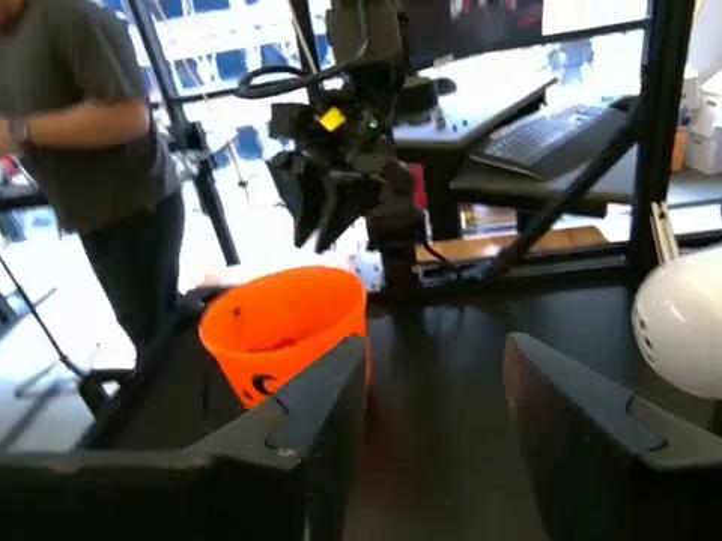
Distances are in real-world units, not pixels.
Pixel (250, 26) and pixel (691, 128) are 286.3 centimetres apart.
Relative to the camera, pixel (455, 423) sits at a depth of 51.7 centimetres.
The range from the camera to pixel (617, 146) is 61.3 centimetres.
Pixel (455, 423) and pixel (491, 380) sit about 7.5 centimetres from each other.
